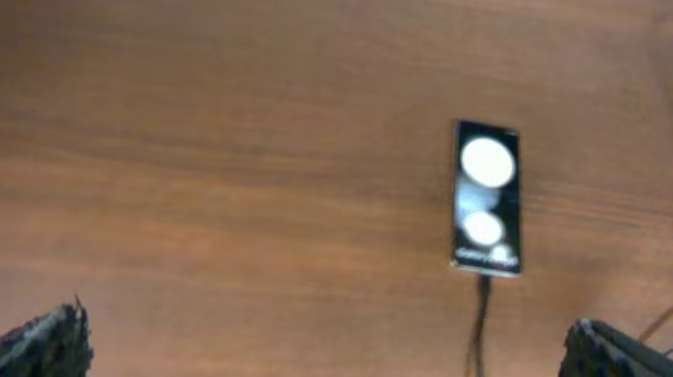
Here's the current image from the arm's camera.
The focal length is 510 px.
Distance from camera to the spot at column 561, row 237: does it exceed 30 inches? Return a boolean. -> False
Depth-wise, the spot at column 359, row 242 or the spot at column 594, row 67: which comes first? Tell me briefly. -> The spot at column 359, row 242 is closer.
Tell me the distance from the camera to the spot at column 395, row 92. Use inches. Tell me briefly. -> 22.3 inches.
From this vantage point, how far off is the spot at column 223, row 163? Use inches. Tell me briefly. -> Somewhere near 19.9 inches.
